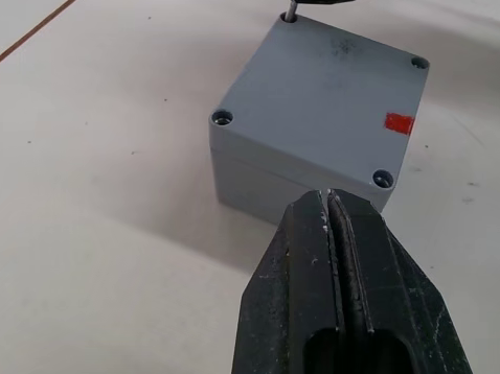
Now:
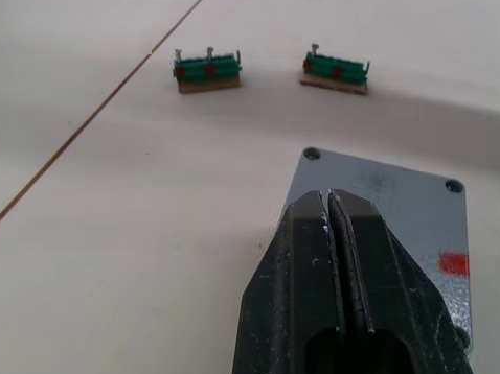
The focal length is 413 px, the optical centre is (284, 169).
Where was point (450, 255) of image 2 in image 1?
[396, 116]
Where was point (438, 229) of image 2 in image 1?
[392, 94]
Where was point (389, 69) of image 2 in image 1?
out of view
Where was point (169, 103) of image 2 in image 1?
out of view
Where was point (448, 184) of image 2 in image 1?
[414, 61]
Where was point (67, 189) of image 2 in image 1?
[65, 42]
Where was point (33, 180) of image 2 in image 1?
[34, 30]
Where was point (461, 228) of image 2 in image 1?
[415, 97]
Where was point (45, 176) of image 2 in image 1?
[45, 28]
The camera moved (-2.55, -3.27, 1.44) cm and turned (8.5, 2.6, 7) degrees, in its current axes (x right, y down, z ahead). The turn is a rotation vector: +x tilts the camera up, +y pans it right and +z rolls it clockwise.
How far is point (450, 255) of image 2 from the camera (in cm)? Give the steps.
Match in image 1: (396, 116)
Lens distortion: small
Without the rotation = (396, 116) rotated by (-8.5, -2.6, -7) degrees = (372, 166)
Shift in y = 166 - 255 = -89 px
Pixels from centre = 166 - 169 = -3 px
Depth = (focal length * move down - pixels from centre * move ahead) / shift = (413 * (-3.27) - (-3) * 1.44) / (-89) = (-1350.51 - (-4.32)) / (-89) = -1346.19 / (-89) = 15.1 cm
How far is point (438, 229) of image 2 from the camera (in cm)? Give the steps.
Match in image 1: (392, 94)
Lens distortion: small
Without the rotation = (392, 94) rotated by (-8.5, -2.6, -7) degrees = (365, 145)
Shift in y = 145 - 229 = -84 px
Pixels from centre = 145 - 169 = -24 px
Depth = (focal length * move down - pixels from centre * move ahead) / shift = (413 * (-3.27) - (-24) * 1.44) / (-84) = (-1350.51 - (-34.56)) / (-84) = -1315.95 / (-84) = 15.7 cm
